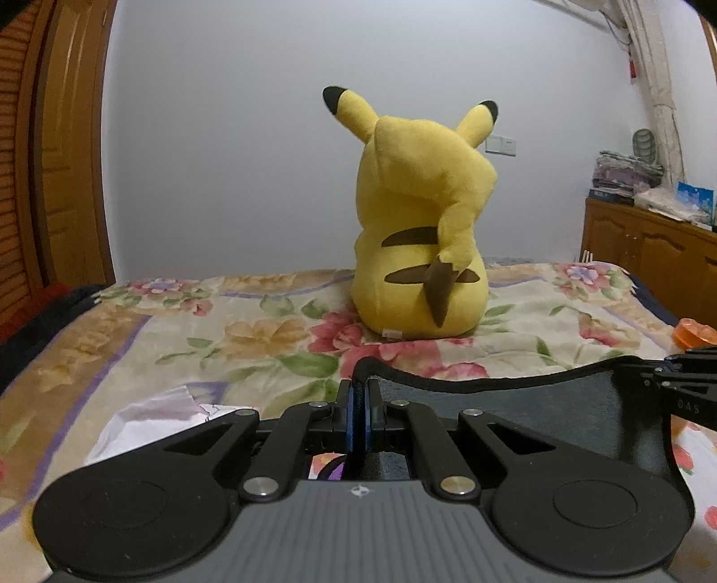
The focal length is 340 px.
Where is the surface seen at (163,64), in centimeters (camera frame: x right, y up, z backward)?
(-94.5, 116.7, -103.9)

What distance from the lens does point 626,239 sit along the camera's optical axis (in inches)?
48.53

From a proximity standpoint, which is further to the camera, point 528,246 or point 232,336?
point 528,246

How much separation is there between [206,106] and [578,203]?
1962 mm

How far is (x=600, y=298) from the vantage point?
0.70 meters

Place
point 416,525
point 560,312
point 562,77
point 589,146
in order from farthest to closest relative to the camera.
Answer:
point 589,146
point 562,77
point 560,312
point 416,525

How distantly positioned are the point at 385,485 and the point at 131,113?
6.013 feet

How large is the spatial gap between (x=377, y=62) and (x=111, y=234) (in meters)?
1.55

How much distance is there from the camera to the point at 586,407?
0.20 meters

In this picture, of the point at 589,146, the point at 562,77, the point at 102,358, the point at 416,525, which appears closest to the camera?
the point at 416,525

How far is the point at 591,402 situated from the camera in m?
0.20

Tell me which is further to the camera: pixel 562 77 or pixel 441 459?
pixel 562 77

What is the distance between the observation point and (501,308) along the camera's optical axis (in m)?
0.64

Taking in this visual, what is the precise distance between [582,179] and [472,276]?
1.56 meters

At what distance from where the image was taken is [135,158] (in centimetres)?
121.3

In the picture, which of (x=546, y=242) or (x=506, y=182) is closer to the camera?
(x=506, y=182)

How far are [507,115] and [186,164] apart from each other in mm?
1549

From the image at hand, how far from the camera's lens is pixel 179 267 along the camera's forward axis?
1.46m

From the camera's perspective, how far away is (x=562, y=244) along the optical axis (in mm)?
1605

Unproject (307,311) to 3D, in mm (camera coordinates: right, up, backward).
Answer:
(-104, -1, -625)

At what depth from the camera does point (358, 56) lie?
1165 mm

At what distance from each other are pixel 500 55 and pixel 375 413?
1818mm

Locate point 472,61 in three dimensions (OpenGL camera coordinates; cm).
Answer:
(52.7, 119.2, -119.8)
